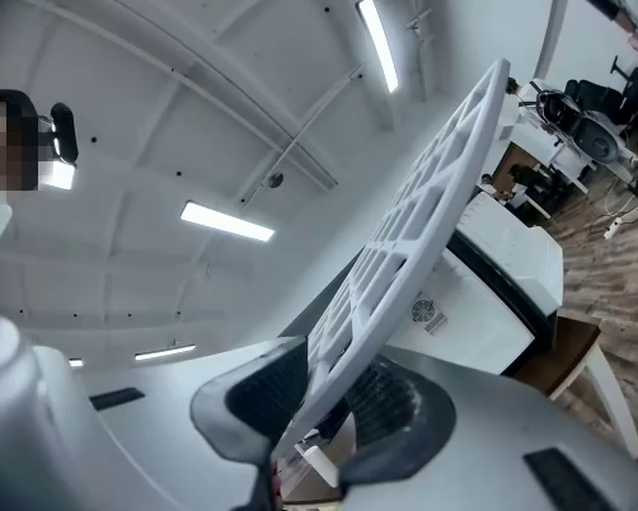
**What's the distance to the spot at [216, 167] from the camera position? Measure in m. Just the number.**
2.1

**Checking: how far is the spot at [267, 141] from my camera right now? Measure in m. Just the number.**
2.1

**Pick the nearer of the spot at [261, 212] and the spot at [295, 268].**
spot at [261, 212]

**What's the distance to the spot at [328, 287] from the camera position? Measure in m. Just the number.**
3.4

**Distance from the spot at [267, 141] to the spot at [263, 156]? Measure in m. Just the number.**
0.4

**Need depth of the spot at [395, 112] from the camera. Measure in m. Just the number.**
2.6

